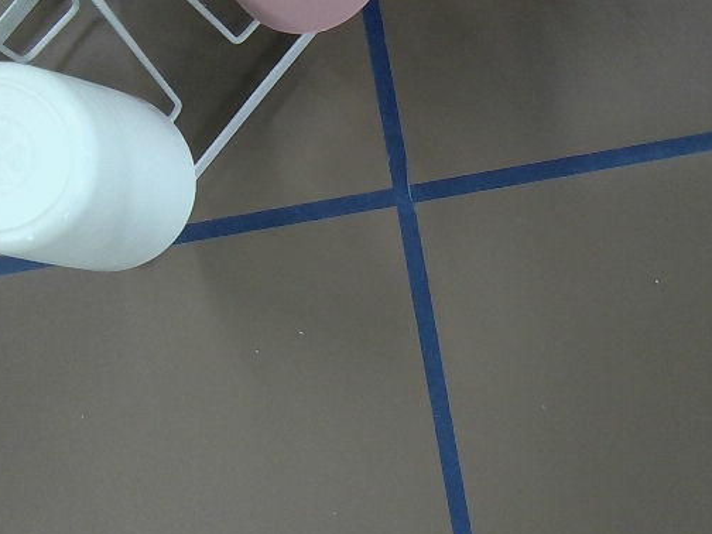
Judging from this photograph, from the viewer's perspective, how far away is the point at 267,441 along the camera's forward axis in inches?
13.78

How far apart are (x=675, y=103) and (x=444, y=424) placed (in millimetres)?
207

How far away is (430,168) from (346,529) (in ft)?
0.642

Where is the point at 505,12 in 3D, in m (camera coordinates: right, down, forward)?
(0.078, -0.133, 0.341)

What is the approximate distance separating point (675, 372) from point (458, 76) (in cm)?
19.2

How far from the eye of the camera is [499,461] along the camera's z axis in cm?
34.7

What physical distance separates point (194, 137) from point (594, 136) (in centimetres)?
20.9

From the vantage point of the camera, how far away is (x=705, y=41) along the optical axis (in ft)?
1.111

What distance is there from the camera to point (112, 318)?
0.351 metres

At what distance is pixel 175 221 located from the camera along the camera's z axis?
257 millimetres

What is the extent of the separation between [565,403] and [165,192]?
230 mm

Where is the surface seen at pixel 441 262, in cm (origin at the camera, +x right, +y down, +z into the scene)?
(4.5, -0.3, 34.5)

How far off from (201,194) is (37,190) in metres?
0.158

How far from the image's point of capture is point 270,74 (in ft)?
1.117

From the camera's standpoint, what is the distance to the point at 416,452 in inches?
13.70

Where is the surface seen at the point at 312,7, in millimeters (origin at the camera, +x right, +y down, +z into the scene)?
(-18, -107, 270)

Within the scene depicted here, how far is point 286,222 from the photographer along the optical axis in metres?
0.347

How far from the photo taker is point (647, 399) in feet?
1.128
